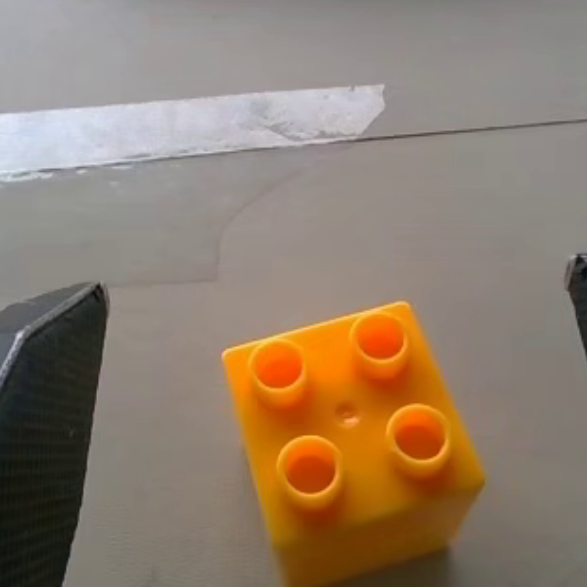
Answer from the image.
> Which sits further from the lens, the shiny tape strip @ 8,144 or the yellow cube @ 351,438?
The shiny tape strip.
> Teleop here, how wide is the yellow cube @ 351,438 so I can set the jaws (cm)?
2.9 cm.
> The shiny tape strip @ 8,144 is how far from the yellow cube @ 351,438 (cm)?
12.6 cm.
